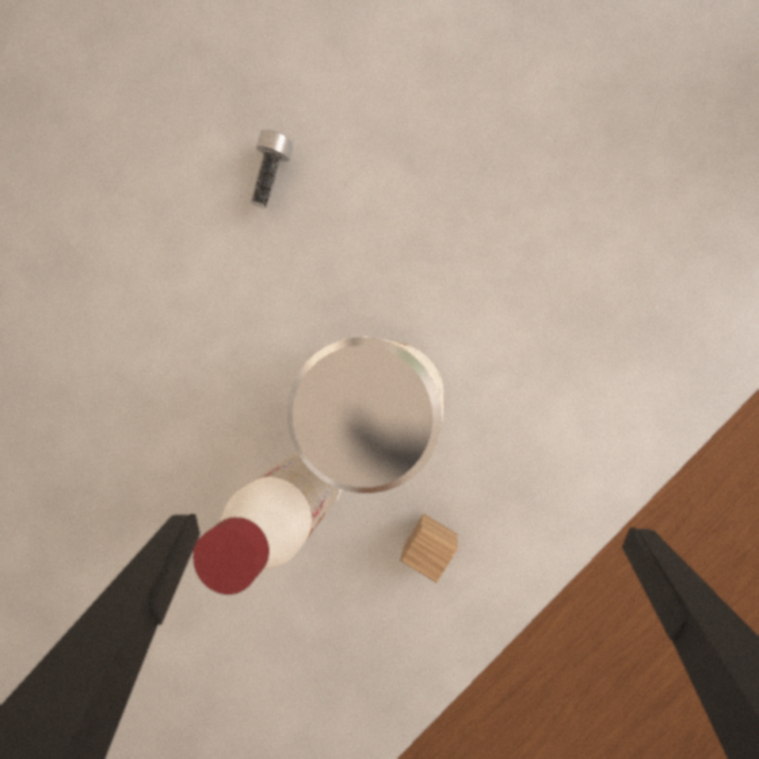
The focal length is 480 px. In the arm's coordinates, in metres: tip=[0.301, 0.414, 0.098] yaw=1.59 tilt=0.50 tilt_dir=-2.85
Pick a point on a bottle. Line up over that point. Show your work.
Bottle: at (262, 526)
Going straight down, the gripper lands at: (428, 451)
Gap right in the picture: about -0.075 m
Gap up in the picture: about -0.038 m
Picture right, in the arm's axes = (cos(yaw), sin(yaw)) = (cos(1.59), sin(1.59)) = (-0.019, 1.000)
Picture up, in the arm's axes = (-sin(yaw), cos(yaw)) = (-1.000, -0.019)
Move = gap right * picture right + gap up * picture up = -0.075 * (-0.019, 1.000) + (-0.038) * (-1.000, -0.019) = (0.039, -0.074) m
Target = tip + move = (0.301, 0.414) + (0.039, -0.074) = (0.340, 0.340) m
Length of the move = sqrt(0.039^2 + (-0.074)^2) = 0.084 m
Lined up to begin with (within 0.02 m)? 0.084 >= 0.02, so no
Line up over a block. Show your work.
Block: at (430, 548)
Going straight down, the gripper lands at: (428, 451)
Gap right in the picture: about 0.000 m
Gap up in the picture: about -0.079 m
Picture right, in the arm's axes = (cos(yaw), sin(yaw)) = (cos(1.59), sin(1.59)) = (-0.019, 1.000)
Picture up, in the arm's axes = (-sin(yaw), cos(yaw)) = (-1.000, -0.019)
Move = gap right * picture right + gap up * picture up = 0.000 * (-0.019, 1.000) + (-0.079) * (-1.000, -0.019) = (0.079, 0.002) m
Target = tip + move = (0.301, 0.414) + (0.079, 0.002) = (0.380, 0.416) m
Length of the move = sqrt(0.079^2 + 0.002^2) = 0.079 m
Lined up to begin with (within 0.02 m)? 0.079 >= 0.02, so no
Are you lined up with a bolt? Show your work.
Bolt: at (273, 157)
Going straight down, the gripper lands at: (428, 451)
Gap right in the picture: about -0.113 m
Gap up in the picture: about 0.170 m
Picture right, in the arm's axes = (cos(yaw), sin(yaw)) = (cos(1.59), sin(1.59)) = (-0.019, 1.000)
Picture up, in the arm's axes = (-sin(yaw), cos(yaw)) = (-1.000, -0.019)
Move = gap right * picture right + gap up * picture up = -0.113 * (-0.019, 1.000) + 0.170 * (-1.000, -0.019) = (-0.168, -0.116) m
Target = tip + move = (0.301, 0.414) + (-0.168, -0.116) = (0.133, 0.298) m
Length of the move = sqrt((-0.168)^2 + (-0.116)^2) = 0.204 m
Lined up (within 0.02 m)? 0.204 >= 0.02, so no
